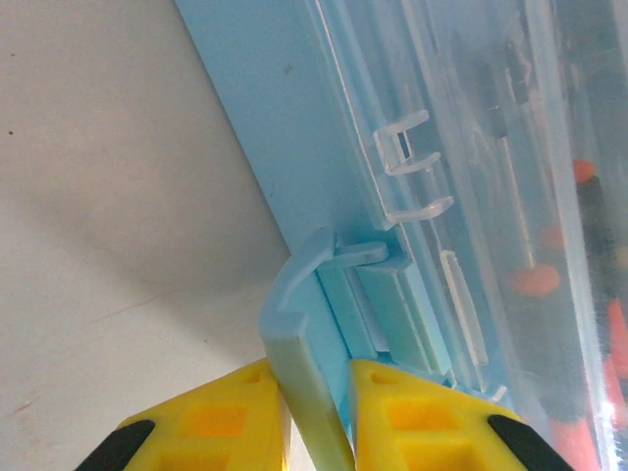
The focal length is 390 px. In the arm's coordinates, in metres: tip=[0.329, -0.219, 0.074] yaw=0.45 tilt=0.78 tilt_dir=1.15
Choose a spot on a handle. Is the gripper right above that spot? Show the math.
Handle: at (299, 373)
Spot straight below the gripper: (321, 378)
Error right in the image ≈ -0.015 m
Error up in the image ≈ 0.007 m
Image right, in the arm's axes = (cos(yaw), sin(yaw)) = (cos(0.45), sin(0.45)) = (0.900, 0.435)
Image up, in the arm's axes = (-sin(yaw), cos(yaw)) = (-0.435, 0.900)
Move = error right × image right + error up × image up = -0.015 × (0.900, 0.435) + 0.007 × (-0.435, 0.900) = (-0.017, 0.000) m
Target = tip + move = (0.329, -0.219) + (-0.017, 0.000) = (0.312, -0.219) m
Length of the move = √((-0.017)² + 0.000²) = 0.017 m
Lined up (within 0.02 m)? 0.017 < 0.02, so yes
